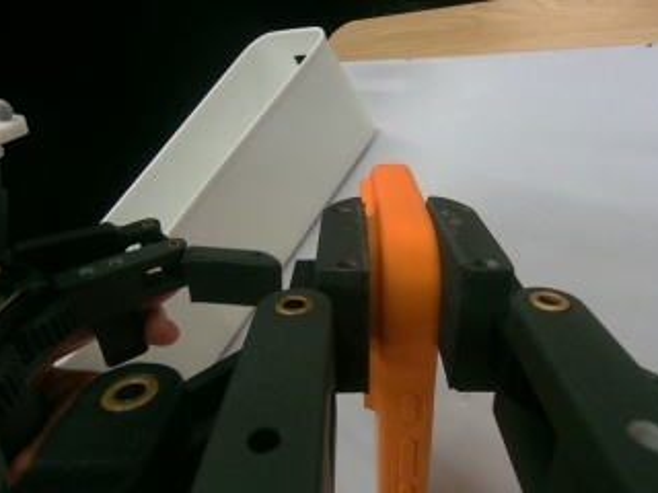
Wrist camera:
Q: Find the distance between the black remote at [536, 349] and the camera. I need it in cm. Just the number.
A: Not visible
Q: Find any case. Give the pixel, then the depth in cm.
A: [401, 278], 8.0 centimeters
